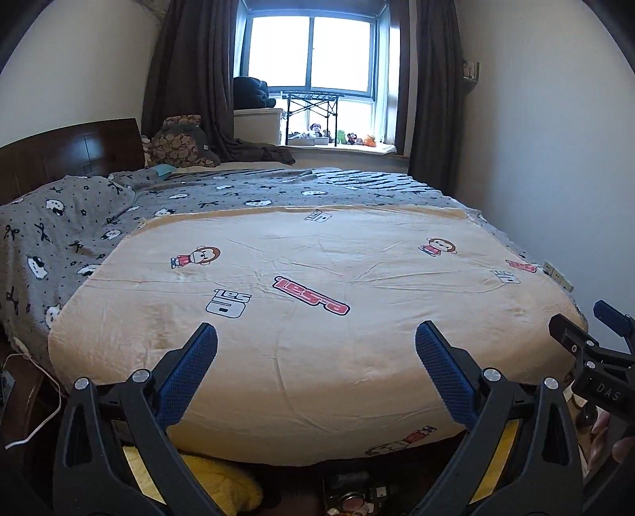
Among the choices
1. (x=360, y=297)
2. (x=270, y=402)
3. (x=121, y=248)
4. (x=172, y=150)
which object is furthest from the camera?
(x=172, y=150)

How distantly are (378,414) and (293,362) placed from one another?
13.0 cm

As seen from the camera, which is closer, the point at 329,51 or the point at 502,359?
the point at 502,359

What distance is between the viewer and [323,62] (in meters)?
1.996

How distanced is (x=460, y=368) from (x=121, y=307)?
48.5 centimetres

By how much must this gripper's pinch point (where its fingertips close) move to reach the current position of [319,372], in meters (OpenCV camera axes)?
(0.002, 0.108, 0.144)

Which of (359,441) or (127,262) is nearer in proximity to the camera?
(359,441)

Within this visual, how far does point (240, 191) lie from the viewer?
3.111 ft

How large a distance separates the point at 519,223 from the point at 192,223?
176.3cm

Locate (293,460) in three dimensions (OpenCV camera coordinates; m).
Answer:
(-0.040, 0.320, 0.281)

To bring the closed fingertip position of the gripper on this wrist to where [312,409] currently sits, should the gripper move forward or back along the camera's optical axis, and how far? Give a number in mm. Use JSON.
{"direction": "forward", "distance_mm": 118}

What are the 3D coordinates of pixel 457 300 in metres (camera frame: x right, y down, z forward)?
(0.253, 0.081, 0.390)

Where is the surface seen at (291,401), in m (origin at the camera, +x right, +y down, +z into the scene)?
(-0.032, 0.171, 0.251)

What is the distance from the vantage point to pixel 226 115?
148.2 cm

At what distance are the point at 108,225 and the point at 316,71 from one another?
7.905 feet

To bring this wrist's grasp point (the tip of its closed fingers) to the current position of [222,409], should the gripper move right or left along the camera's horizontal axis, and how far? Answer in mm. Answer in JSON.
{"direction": "left", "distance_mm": 116}

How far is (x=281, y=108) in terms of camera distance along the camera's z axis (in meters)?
1.639

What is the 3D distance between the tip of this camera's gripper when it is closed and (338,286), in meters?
0.303

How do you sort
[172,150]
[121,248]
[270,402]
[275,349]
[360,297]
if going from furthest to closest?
1. [172,150]
2. [121,248]
3. [360,297]
4. [275,349]
5. [270,402]

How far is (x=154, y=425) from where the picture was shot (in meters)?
0.042

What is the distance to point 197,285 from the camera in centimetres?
40.8

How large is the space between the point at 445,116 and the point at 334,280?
1.819 meters

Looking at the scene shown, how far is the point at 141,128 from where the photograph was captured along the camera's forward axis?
4.421ft

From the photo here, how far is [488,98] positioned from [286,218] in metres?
1.853

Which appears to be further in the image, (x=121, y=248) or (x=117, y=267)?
(x=121, y=248)

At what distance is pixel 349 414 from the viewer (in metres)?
0.250

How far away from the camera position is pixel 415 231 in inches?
26.37
